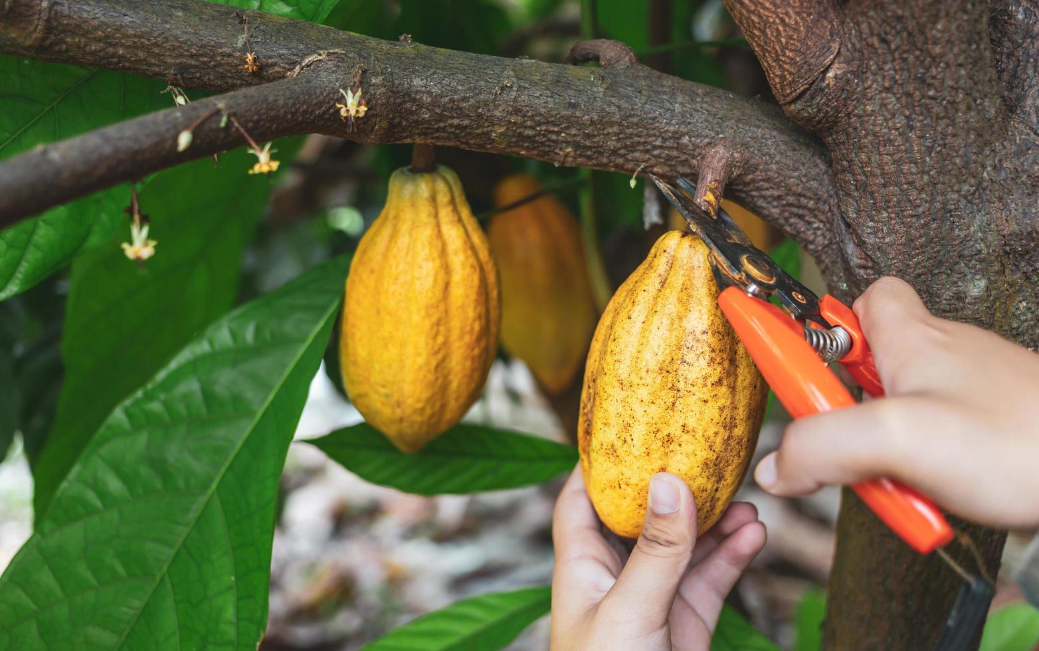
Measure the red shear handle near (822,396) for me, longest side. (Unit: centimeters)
11.5
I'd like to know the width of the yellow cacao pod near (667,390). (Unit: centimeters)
7.0
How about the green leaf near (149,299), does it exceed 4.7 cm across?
Yep
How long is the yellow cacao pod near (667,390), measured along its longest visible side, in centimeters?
11.8
